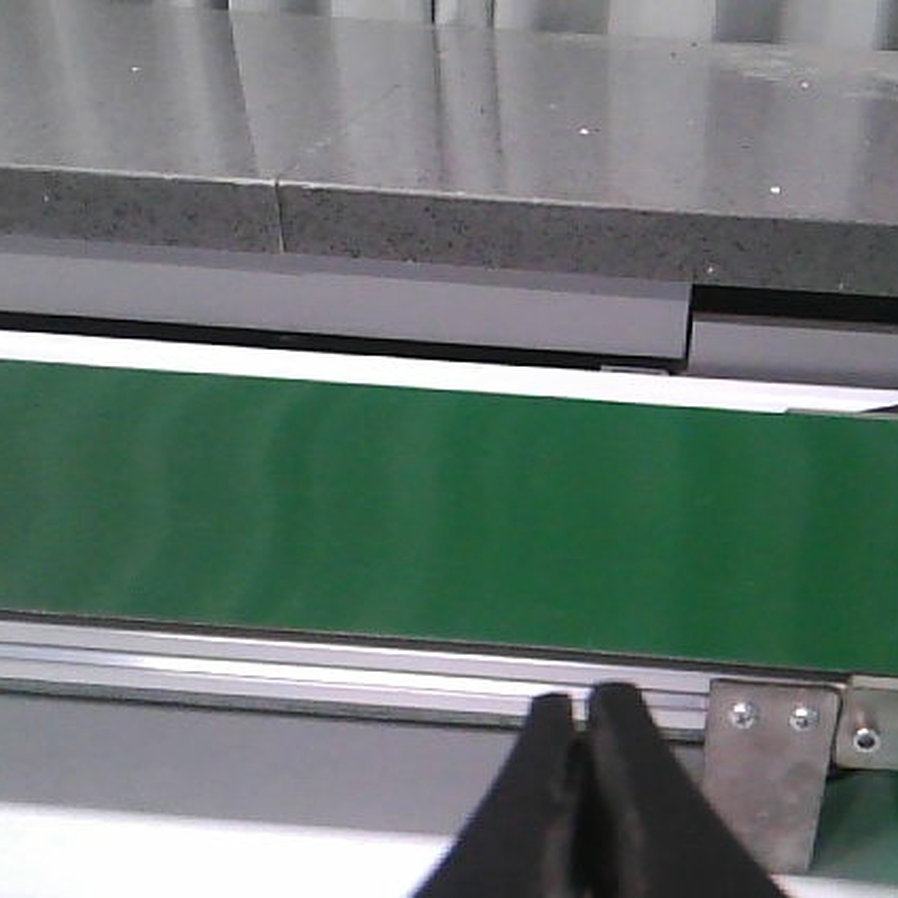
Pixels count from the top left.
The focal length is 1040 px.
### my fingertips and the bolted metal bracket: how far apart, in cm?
That's about 16.8 cm.

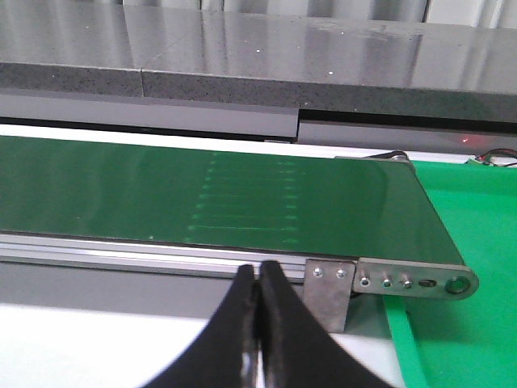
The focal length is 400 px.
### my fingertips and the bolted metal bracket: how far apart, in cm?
That's about 16.9 cm.

